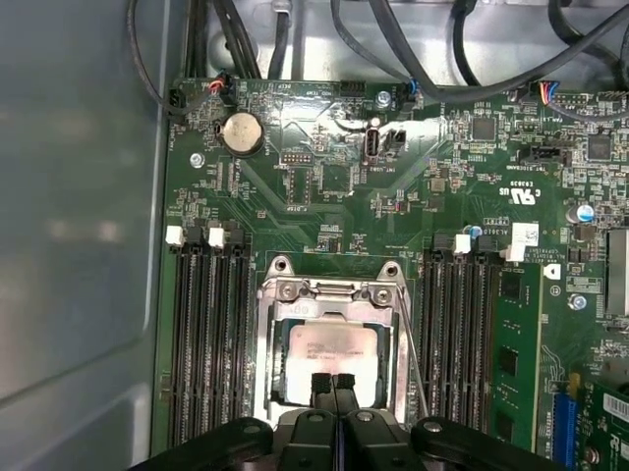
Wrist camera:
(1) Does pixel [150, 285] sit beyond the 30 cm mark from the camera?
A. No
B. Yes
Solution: A
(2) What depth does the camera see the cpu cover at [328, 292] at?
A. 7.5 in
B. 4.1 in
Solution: A
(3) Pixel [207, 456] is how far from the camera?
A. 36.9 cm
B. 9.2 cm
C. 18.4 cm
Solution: B
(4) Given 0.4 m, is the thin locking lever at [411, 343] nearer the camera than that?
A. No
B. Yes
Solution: B
